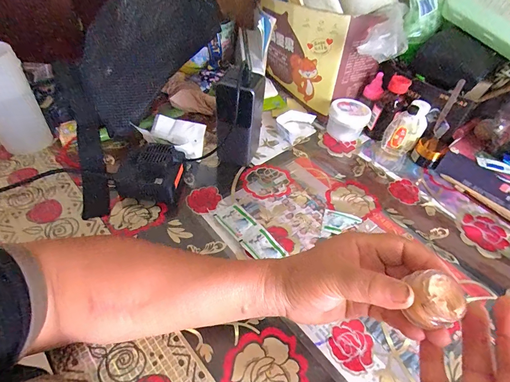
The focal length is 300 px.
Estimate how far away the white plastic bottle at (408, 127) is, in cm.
49.8
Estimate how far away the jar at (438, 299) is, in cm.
18.9
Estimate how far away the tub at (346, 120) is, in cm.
52.9
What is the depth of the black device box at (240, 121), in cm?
42.3
